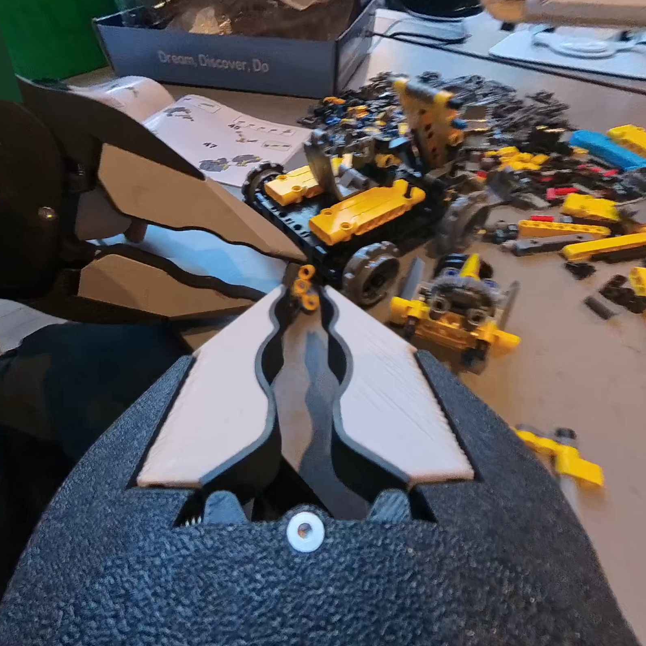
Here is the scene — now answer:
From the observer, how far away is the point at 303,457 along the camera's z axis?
14.4cm

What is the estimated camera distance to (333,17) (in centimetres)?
39.0

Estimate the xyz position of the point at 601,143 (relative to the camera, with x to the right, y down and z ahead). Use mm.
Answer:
(253, -164, 311)

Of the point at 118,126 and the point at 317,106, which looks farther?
the point at 317,106

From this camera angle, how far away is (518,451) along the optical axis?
7.1 centimetres

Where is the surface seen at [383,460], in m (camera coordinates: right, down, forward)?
(0.012, 0.028, 0.067)

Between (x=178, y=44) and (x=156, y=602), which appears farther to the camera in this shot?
(x=178, y=44)

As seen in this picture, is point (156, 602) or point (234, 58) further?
point (234, 58)

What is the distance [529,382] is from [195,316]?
17.4cm

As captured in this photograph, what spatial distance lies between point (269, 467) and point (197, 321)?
0.14 metres

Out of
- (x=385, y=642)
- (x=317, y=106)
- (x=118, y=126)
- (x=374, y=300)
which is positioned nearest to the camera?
(x=385, y=642)

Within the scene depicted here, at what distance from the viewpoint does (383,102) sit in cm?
38.4

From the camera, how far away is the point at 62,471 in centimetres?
21.3

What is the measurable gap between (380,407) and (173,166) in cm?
13.1

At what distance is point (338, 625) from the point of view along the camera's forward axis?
0.139 feet

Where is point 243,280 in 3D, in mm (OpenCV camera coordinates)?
(-53, -28, 210)

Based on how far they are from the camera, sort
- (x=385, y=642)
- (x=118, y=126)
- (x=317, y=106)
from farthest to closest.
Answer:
(x=317, y=106) > (x=118, y=126) > (x=385, y=642)

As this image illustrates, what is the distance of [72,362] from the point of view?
0.923 feet

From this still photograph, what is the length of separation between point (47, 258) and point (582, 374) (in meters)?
0.26

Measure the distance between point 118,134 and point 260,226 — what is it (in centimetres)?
6.7

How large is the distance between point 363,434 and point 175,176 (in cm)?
13.2

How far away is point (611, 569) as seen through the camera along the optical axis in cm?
12.3

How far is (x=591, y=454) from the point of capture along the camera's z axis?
0.15m
